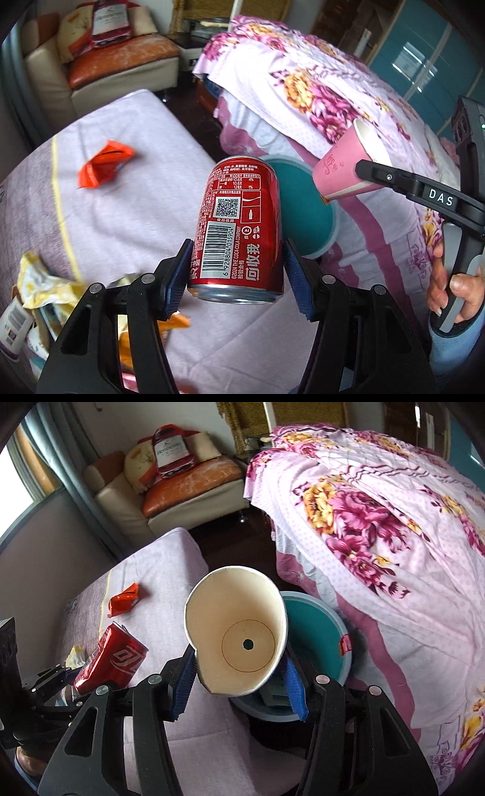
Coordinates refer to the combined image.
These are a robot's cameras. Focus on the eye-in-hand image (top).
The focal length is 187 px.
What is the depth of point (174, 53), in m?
0.764
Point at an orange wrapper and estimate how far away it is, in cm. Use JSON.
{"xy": [103, 164], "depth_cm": 20.3}
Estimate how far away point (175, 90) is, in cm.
115.3
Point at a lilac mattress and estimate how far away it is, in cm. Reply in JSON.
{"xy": [127, 212], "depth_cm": 21.4}
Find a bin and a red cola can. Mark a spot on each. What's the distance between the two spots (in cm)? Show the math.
Bin: at (306, 212), depth ≈ 45.9 cm
Red cola can: at (239, 231), depth ≈ 9.5 cm
Offset across the image ≈ 18.0 cm
Depth offset = 45.9 - 9.5 = 36.4 cm
Distance = sqrt(offset across the image^2 + depth offset^2) = sqrt(18.0^2 + 36.4^2) = 40.6 cm
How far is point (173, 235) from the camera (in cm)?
21.7
